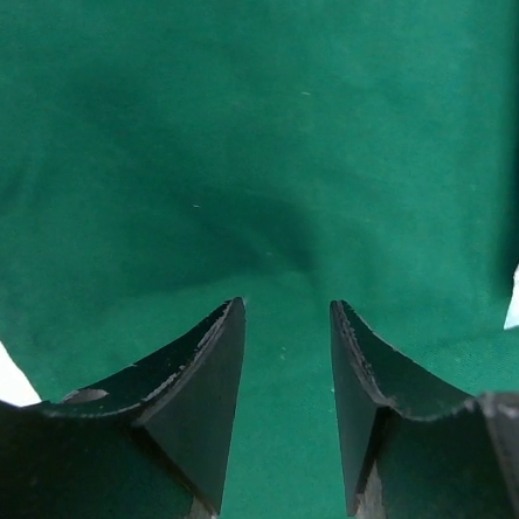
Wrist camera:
> Compute the lateral displacement of the green cloth seen at (164, 144) from the center of the fingertips. (Unit: cm) A rough figure will do.
4 centimetres left.
> Depth estimate for the green cloth seen at (164, 144), please. (Unit: cm) A rough figure will do.
Around 14 centimetres.
